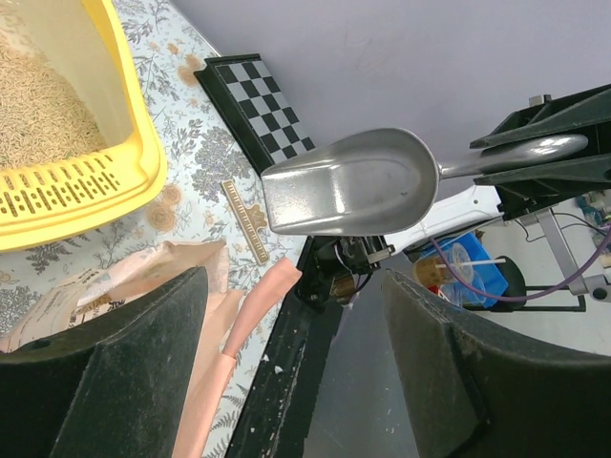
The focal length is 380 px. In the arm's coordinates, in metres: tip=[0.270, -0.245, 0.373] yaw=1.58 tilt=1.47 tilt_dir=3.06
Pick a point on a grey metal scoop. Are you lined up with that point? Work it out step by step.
Grey metal scoop: at (369, 183)
Spot straight below the gripper: (60, 385)
Error right in the picture ≈ 0.093 m
Error up in the picture ≈ 0.113 m
Picture right, in the arm's axes = (cos(yaw), sin(yaw)) = (cos(1.58), sin(1.58)) = (-0.009, 1.000)
Picture up, in the arm's axes = (-sin(yaw), cos(yaw)) = (-1.000, -0.009)
Move = error right * picture right + error up * picture up = 0.093 * (-0.009, 1.000) + 0.113 * (-1.000, -0.009) = (-0.114, 0.092) m
New position = tip + move = (0.270, -0.245) + (-0.114, 0.092) = (0.156, -0.153) m
Distance to move = sqrt((-0.114)^2 + 0.092^2) = 0.146 m
Lined up (within 0.02 m)? 0.146 >= 0.02, so no
